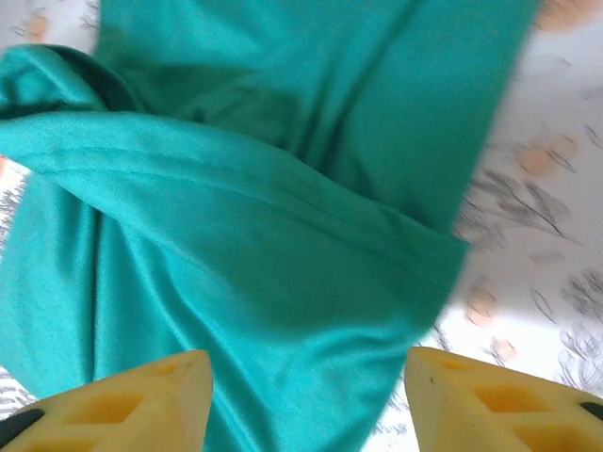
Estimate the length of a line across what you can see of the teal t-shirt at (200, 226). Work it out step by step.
Actual size ≈ 19.8 cm
Opposite edges: (13, 226), (450, 226)
Size in pixels = 450 − 13 = 437 px
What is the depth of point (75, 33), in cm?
19.8
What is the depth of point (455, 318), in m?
0.148
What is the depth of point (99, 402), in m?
0.070
